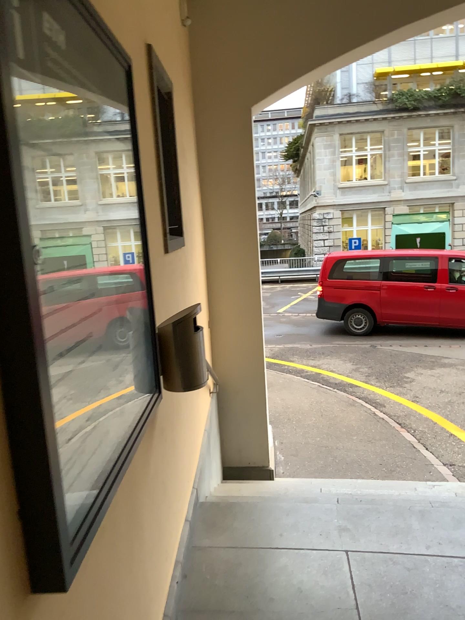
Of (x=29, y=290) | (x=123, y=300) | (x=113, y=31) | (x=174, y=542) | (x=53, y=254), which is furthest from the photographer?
(x=174, y=542)

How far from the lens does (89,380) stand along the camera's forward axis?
111 centimetres

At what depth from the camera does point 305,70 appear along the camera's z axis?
13.4 feet

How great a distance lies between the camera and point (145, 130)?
79.3 inches

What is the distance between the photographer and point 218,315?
4441 millimetres

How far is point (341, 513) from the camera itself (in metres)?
2.55

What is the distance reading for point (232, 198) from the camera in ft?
14.2

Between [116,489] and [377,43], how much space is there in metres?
3.85

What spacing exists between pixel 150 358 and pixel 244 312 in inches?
106

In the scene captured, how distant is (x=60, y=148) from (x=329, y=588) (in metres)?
1.93

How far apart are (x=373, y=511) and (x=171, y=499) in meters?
1.06

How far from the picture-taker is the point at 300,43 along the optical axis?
13.3ft

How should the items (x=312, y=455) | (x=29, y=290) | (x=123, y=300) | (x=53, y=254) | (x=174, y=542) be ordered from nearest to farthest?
(x=29, y=290), (x=53, y=254), (x=123, y=300), (x=174, y=542), (x=312, y=455)

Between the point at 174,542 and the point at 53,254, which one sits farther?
the point at 174,542

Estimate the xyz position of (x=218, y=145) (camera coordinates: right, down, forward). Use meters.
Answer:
(-0.11, -1.31, 4.27)

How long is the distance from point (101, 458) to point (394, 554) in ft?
5.35

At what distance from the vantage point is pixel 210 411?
362cm

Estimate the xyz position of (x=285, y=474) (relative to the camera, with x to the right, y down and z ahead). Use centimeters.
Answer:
(46, 147, 439)

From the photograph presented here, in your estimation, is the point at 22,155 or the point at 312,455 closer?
the point at 22,155

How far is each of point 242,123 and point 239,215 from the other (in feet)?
2.44

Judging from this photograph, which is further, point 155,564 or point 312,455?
point 312,455

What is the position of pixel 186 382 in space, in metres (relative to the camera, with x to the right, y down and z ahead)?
(-0.18, 0.32, 2.04)

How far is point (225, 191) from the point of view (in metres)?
4.31
